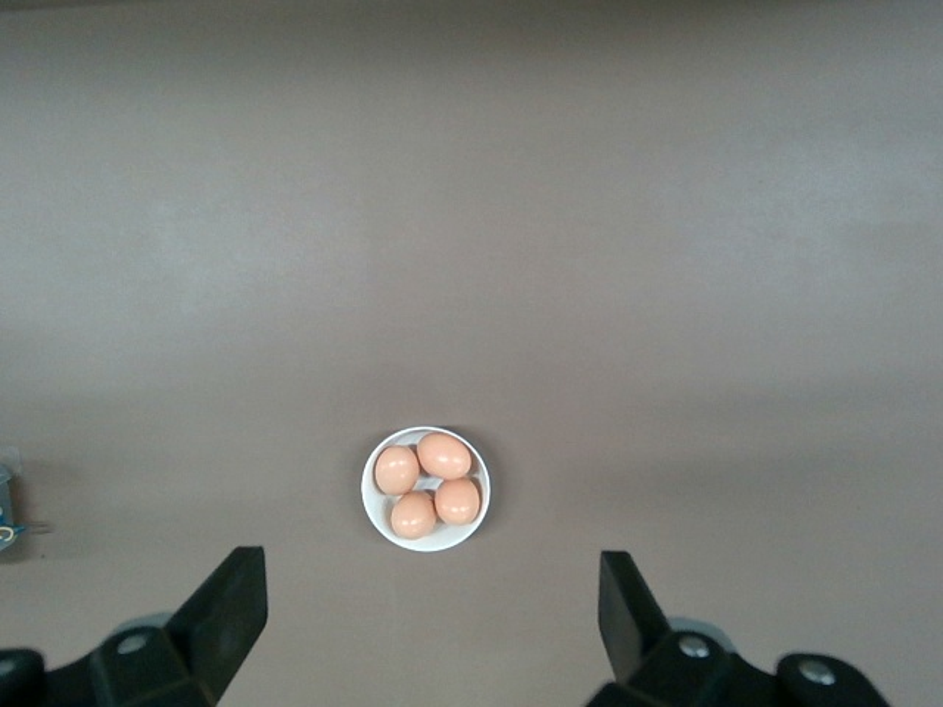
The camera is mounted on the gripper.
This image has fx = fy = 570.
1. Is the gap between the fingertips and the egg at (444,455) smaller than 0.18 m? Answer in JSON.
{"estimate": false}
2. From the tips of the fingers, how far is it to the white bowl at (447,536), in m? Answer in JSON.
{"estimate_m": 0.387}
